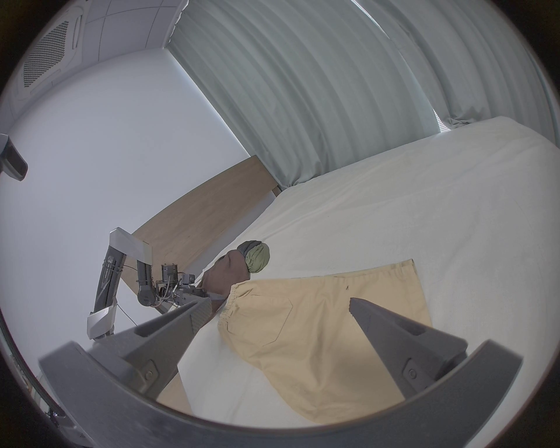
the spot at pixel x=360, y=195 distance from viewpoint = 56.4 cm
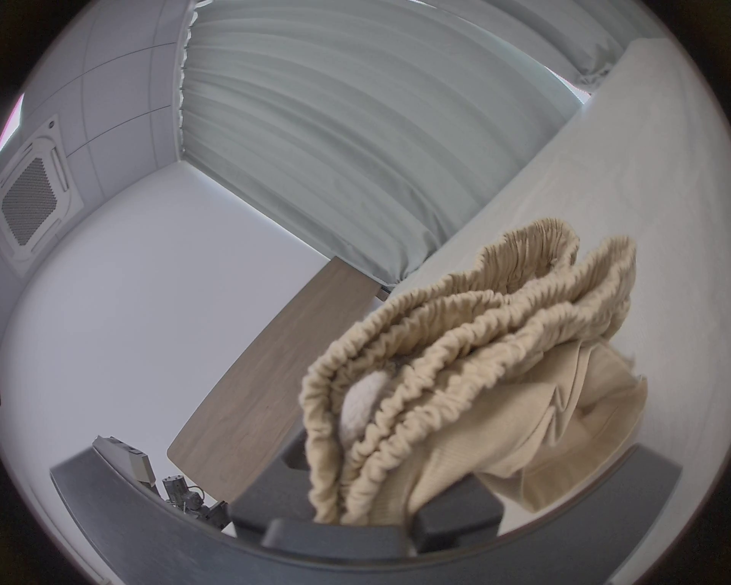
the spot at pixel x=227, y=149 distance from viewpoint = 107.8 cm
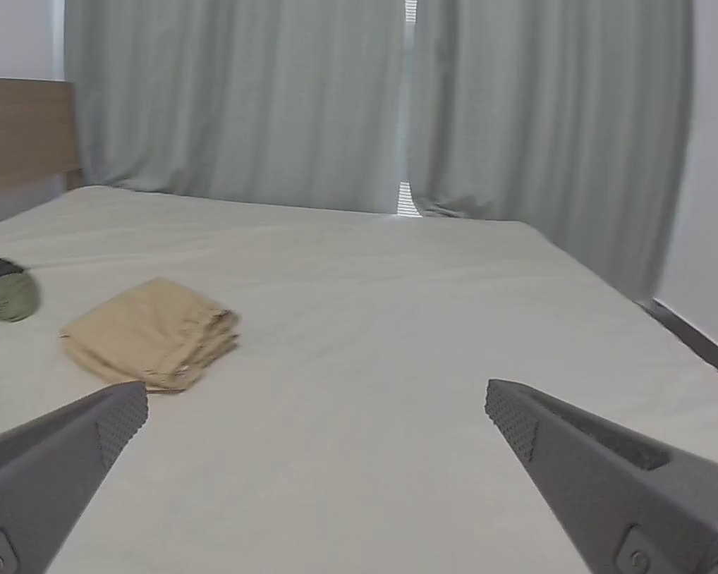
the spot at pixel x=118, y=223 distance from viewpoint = 99.8 cm
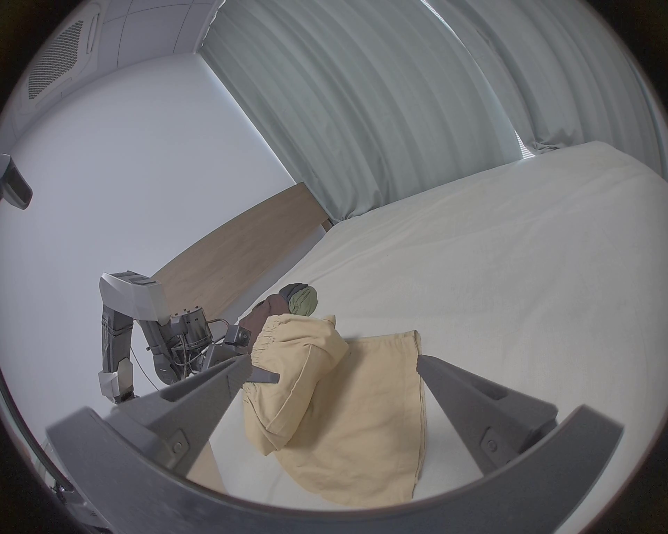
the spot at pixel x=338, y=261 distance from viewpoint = 78.6 cm
